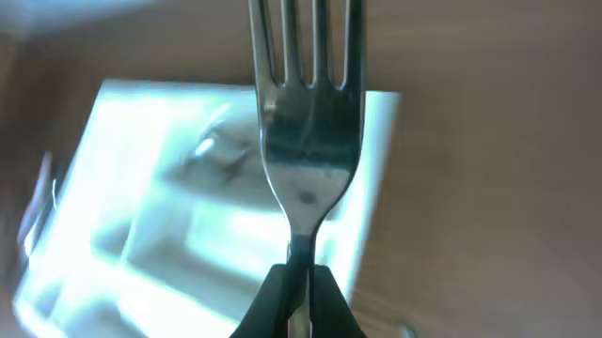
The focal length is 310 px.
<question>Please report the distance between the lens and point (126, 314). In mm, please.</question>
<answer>383 millimeters.</answer>
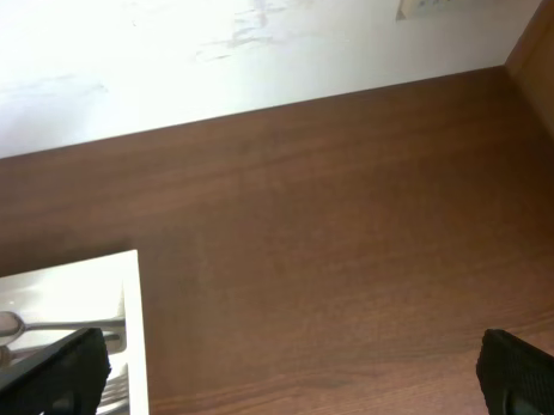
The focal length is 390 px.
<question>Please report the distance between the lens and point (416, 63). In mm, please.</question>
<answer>611 millimeters.</answer>
